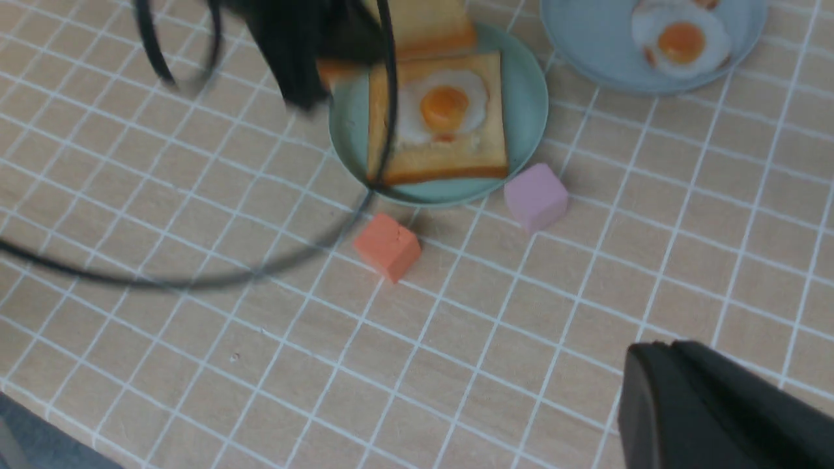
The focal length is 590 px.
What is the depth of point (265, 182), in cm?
51.4
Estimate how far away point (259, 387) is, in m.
0.44
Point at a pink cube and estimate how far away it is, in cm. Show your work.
Position in the image: (535, 195)
Edges: (520, 173), (553, 223)
Size in pixels = √((553 − 520)² + (223 − 173)²) = 60 px
Actual size ≈ 4.7 cm
Depth = focal length × actual size / size in pixels = 590 × 4.7 / 60 = 46.2 cm
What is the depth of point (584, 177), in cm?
47.8
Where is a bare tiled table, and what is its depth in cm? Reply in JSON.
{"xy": [520, 313], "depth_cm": 44.1}
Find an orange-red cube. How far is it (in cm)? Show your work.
Position in the image: (388, 245)
Edges: (365, 227), (411, 266)
Size in pixels = √((411 − 365)² + (266 − 227)²) = 60 px
Actual size ≈ 4.6 cm
Depth = focal length × actual size / size in pixels = 590 × 4.6 / 60 = 45.2 cm
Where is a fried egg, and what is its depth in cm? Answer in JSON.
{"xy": [442, 108], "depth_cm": 48.6}
